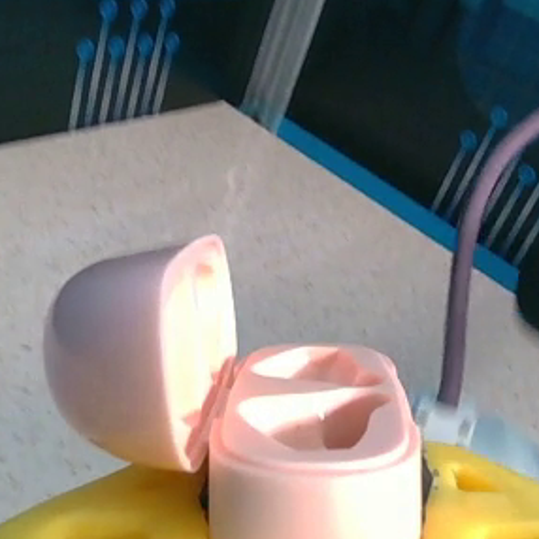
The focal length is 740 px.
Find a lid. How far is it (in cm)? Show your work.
Pixel: (142, 325)
Opposite edges: (131, 255), (152, 467)
Apparent size = sqrt((152 - 131)^2 + (467 - 255)^2) = 213 px
Physical size: about 2.1 cm
Distance from the camera = focal length * physical size / apparent size = 740 * 2.1 / 213 = 7.3 cm
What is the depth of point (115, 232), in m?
0.604
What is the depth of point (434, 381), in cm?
57.9
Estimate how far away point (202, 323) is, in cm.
8.0
